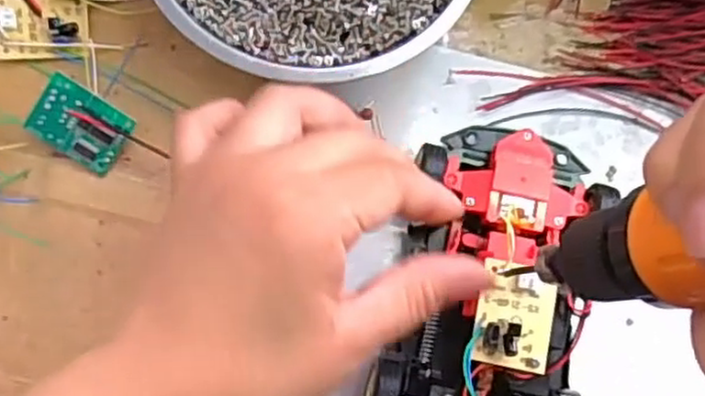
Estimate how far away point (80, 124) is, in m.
0.308
